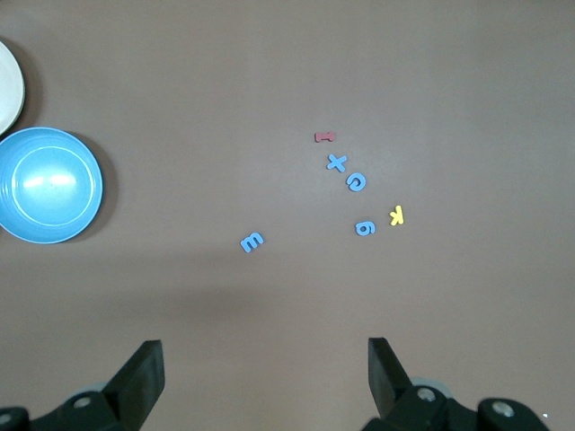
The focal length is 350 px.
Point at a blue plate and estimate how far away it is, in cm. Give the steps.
Pixel: (50, 175)
Endpoints: (51, 128), (51, 242)
Apparent span = 242 - 128 = 114 px
True span: about 19.6 cm
Depth = focal length * true span / apparent span = 350 * 19.6 / 114 = 60.2 cm
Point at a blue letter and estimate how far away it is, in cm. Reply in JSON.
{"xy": [248, 242], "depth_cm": 61.8}
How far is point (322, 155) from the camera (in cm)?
61.5
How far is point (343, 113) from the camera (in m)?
0.61
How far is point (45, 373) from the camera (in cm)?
62.4
